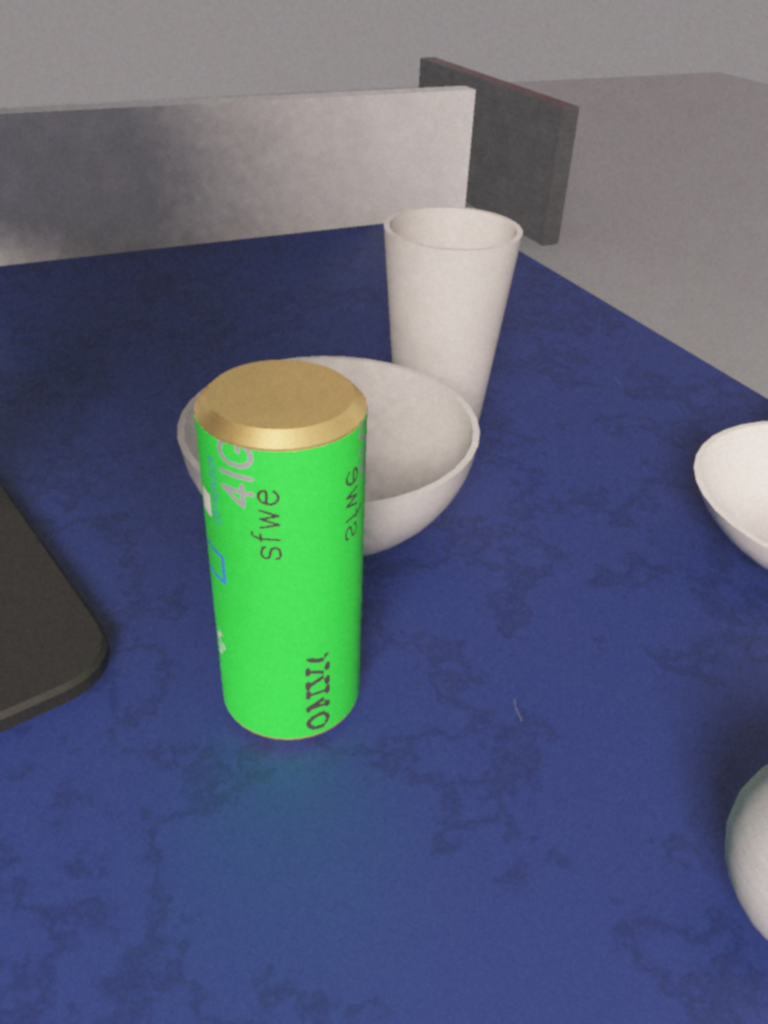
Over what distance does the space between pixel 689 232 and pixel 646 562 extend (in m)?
2.82

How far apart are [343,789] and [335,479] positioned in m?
0.12

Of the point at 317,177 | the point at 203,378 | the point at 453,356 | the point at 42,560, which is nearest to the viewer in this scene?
the point at 42,560

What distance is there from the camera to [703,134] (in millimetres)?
4152

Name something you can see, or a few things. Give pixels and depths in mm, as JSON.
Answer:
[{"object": "cup", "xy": [449, 292], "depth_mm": 451}]

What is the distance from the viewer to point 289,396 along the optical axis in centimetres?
26.3

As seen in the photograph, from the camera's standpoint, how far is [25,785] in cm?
30.4

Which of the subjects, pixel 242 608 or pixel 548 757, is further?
pixel 548 757

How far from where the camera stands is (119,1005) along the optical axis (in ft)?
0.81

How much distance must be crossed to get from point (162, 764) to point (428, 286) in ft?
0.89

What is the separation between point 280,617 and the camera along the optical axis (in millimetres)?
284

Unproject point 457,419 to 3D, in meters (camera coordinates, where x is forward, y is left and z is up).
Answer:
(0.431, -0.037, 0.046)

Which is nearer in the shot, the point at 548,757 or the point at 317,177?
the point at 548,757

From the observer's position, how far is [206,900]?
272 millimetres

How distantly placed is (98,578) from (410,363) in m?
0.21

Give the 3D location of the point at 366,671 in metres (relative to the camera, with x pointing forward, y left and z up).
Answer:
(0.354, 0.007, -0.065)

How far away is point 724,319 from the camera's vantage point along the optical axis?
2315 mm

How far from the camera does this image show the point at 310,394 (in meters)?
0.26
